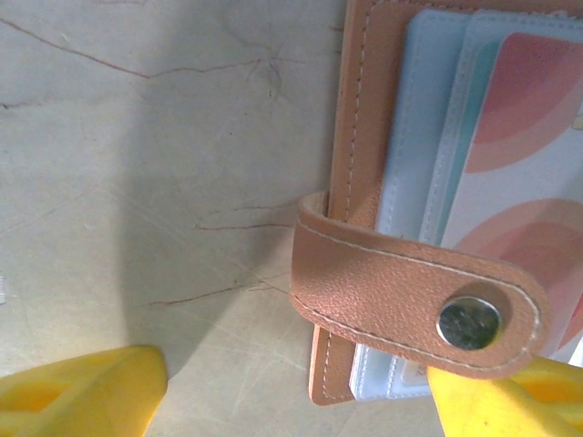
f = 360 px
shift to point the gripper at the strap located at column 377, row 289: 0.02 m right; 0.03 m up
